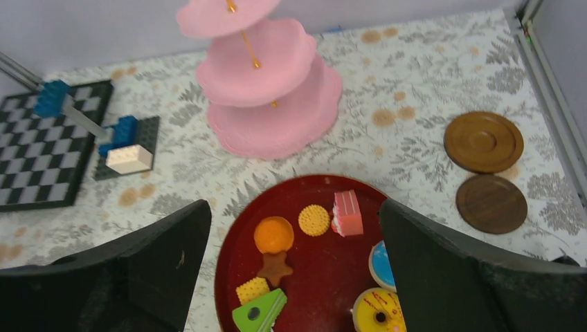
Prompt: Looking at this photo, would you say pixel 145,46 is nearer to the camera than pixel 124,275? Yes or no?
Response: No.

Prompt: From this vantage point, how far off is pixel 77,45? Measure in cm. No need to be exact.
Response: 70

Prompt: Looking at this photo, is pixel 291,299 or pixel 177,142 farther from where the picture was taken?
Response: pixel 177,142

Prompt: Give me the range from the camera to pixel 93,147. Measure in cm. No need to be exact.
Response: 63

